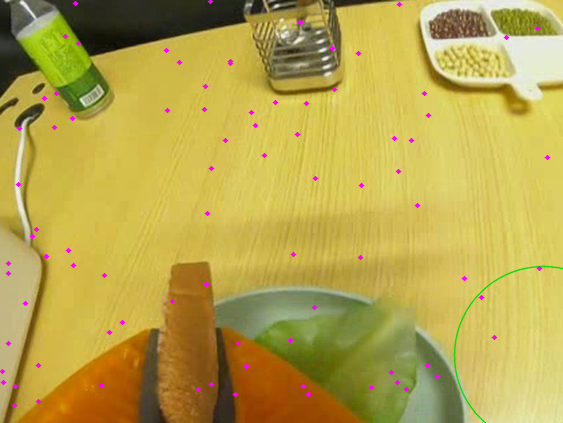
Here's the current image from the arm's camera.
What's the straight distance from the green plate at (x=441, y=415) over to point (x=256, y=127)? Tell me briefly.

Somewhere around 312mm.

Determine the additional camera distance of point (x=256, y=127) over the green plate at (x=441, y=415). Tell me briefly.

Roughly 203mm.

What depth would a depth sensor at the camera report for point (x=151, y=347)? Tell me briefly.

127mm or so.

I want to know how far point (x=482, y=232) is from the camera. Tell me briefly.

Looks like 270mm.

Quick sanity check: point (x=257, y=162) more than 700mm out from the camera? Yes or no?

no

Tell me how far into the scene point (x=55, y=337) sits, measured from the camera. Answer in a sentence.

The depth is 284mm.

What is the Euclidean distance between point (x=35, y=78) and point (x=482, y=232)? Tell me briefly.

Looks like 728mm.

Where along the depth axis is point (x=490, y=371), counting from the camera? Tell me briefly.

Close to 211mm.

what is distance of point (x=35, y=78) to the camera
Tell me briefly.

644mm or so.

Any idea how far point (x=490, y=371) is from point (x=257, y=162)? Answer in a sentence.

That's roughly 256mm.

